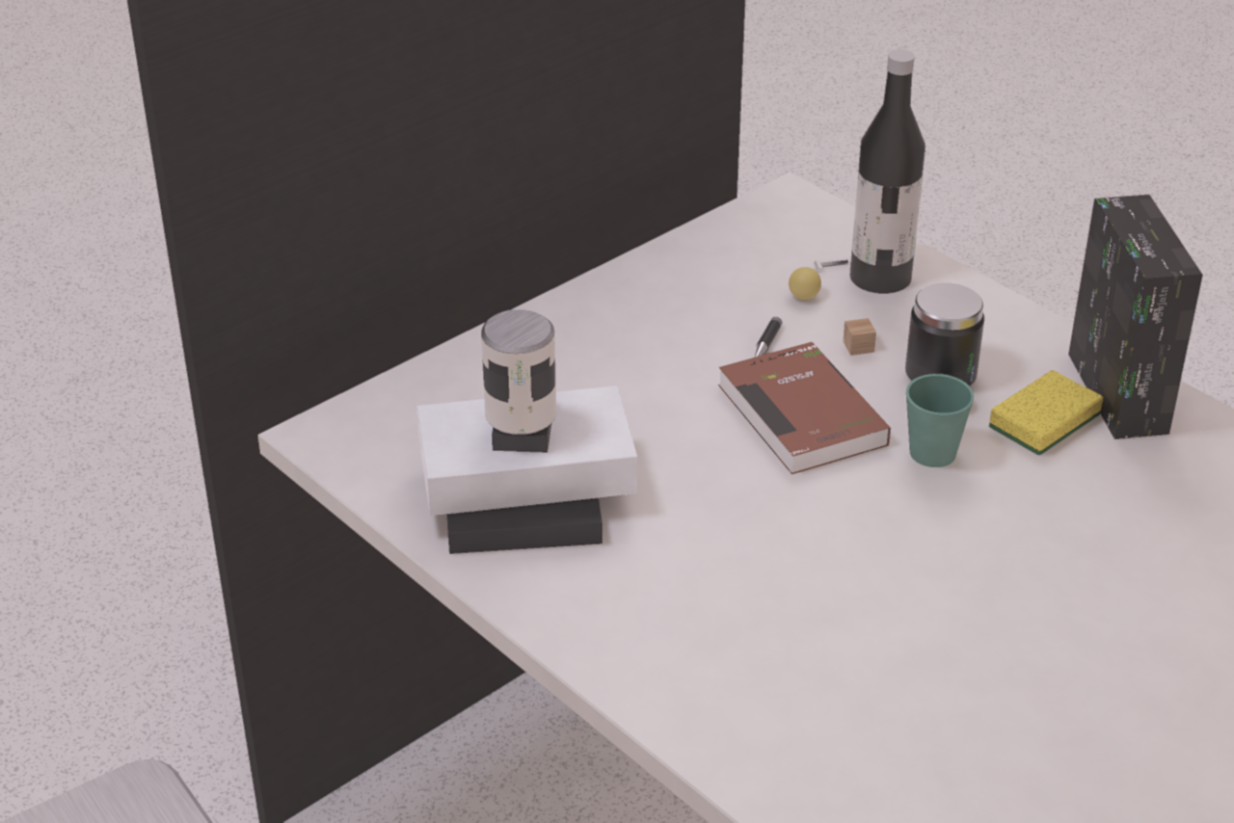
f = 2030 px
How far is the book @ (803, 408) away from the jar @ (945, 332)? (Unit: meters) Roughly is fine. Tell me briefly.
Close to 0.2 metres.

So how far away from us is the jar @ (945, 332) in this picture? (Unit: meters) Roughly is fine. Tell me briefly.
Close to 2.2 metres.

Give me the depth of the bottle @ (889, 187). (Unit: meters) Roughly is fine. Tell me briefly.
Roughly 2.4 metres.

